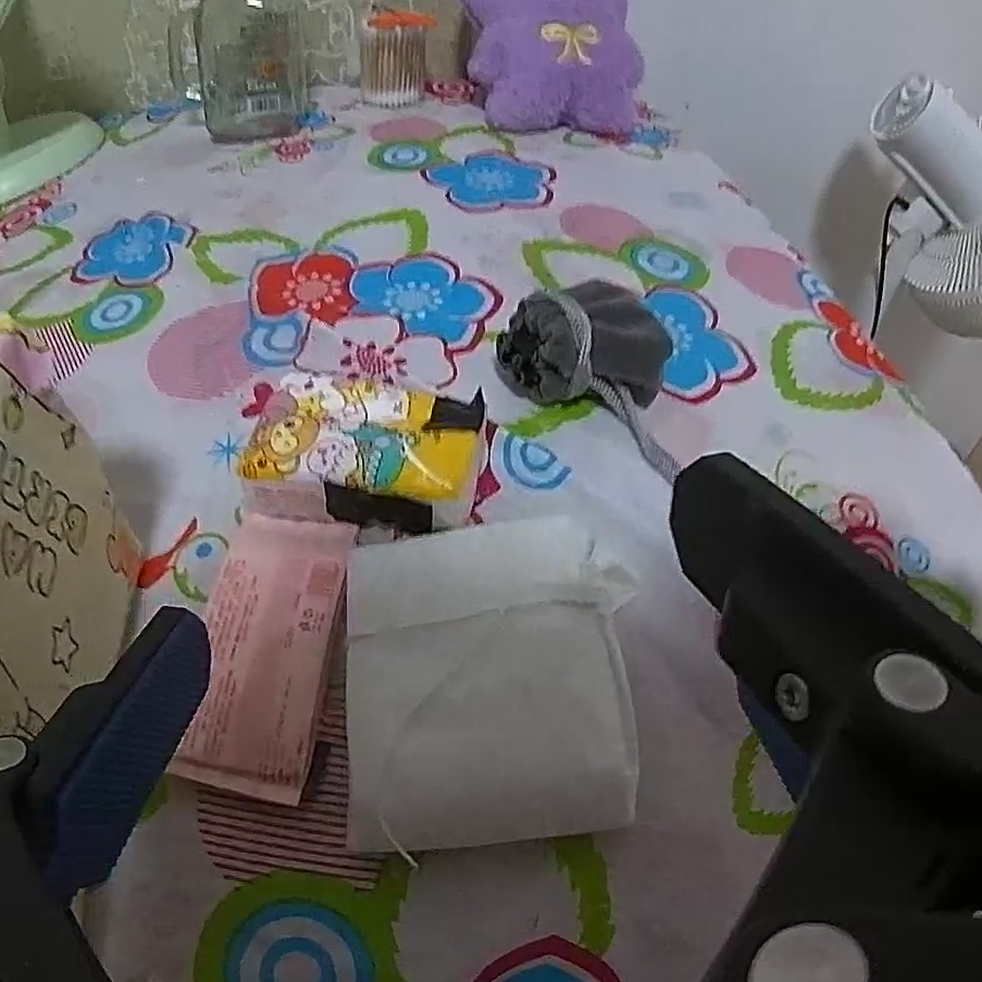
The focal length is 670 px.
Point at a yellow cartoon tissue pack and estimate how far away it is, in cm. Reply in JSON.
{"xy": [333, 448], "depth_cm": 20.1}
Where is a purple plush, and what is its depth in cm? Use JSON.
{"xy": [557, 56], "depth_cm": 43.3}
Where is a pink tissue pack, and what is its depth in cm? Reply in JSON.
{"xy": [278, 586], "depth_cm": 18.5}
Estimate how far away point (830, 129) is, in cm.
64.1
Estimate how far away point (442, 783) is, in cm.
13.9
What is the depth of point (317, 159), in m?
0.422
